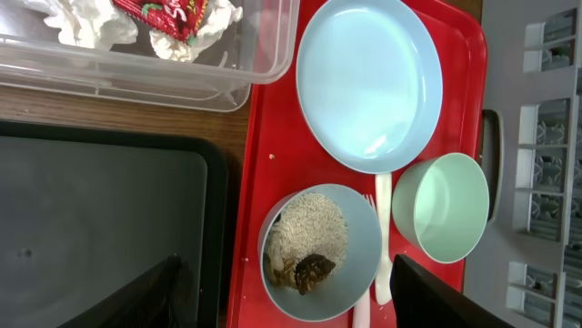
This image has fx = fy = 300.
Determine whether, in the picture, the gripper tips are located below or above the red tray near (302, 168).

below

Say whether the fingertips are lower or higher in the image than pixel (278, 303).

higher

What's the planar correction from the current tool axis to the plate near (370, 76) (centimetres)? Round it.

right by 9 centimetres / up by 2 centimetres

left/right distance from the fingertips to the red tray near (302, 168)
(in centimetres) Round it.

right by 1 centimetre

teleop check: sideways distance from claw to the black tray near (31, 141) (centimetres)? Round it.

left by 18 centimetres

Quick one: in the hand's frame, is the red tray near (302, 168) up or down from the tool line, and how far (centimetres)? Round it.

down by 6 centimetres

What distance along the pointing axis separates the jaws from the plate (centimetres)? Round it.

roughly 26 centimetres

